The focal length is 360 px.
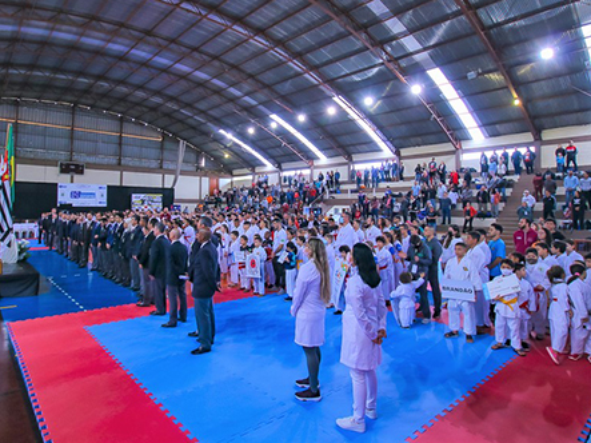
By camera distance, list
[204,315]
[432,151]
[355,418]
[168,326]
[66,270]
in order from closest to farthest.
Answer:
[355,418], [204,315], [168,326], [66,270], [432,151]

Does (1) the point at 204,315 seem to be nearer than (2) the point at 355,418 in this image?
No

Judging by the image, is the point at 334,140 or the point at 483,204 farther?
the point at 334,140

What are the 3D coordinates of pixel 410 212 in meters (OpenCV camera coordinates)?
(5.97, -0.46, 19.49)

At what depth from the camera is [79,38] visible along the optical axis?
65.1 ft

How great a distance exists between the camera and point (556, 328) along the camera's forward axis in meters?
5.70

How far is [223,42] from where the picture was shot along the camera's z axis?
20257 millimetres

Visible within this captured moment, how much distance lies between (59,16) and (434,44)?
61.2ft

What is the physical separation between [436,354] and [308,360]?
263 centimetres

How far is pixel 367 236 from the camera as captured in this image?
1113cm

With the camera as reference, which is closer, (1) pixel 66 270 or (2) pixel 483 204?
(1) pixel 66 270

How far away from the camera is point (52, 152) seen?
3038cm

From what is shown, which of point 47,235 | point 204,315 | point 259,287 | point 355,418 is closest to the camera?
point 355,418

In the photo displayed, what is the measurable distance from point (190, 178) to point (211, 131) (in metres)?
6.68

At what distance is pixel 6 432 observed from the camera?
3.34 m

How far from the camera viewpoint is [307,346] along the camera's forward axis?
4.03m

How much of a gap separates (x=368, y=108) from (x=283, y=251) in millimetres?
18340

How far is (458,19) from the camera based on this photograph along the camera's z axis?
16.2 meters

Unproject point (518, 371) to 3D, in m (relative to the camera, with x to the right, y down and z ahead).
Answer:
(3.08, 2.09, 5.25)

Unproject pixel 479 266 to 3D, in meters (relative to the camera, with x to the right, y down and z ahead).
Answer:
(3.15, 0.77, 6.46)

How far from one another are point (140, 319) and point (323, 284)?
15.3 ft

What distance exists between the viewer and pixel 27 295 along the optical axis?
27.4ft

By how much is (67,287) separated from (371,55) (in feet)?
58.1
